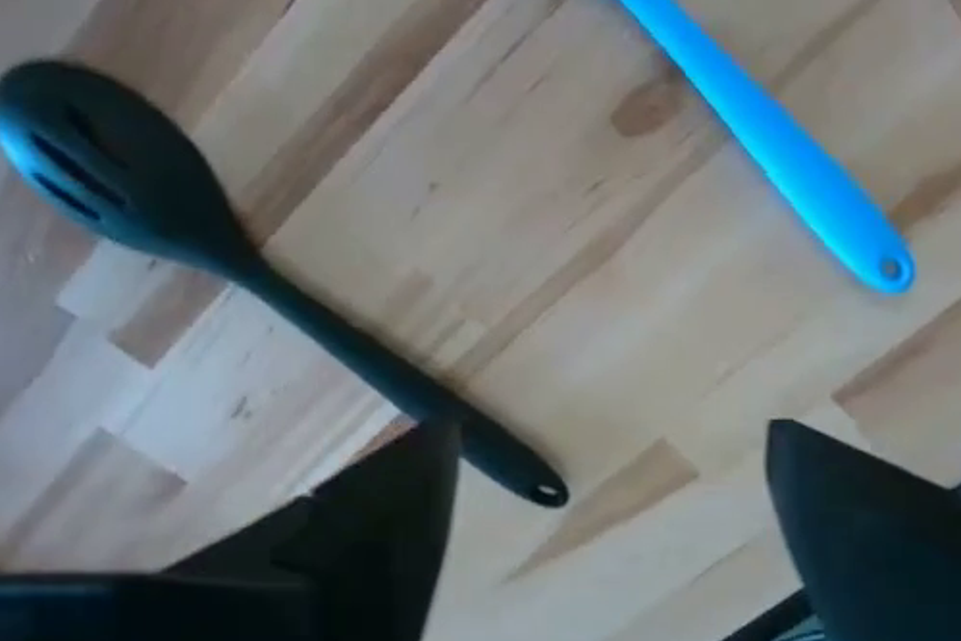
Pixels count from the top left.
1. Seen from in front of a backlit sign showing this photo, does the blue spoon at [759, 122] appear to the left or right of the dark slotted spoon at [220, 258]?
right
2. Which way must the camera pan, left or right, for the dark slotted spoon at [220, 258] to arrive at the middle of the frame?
left
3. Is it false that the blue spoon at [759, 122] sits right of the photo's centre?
no
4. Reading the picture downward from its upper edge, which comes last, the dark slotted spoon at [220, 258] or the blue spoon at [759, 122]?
the dark slotted spoon
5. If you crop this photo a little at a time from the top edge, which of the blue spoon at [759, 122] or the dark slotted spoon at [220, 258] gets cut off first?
the blue spoon
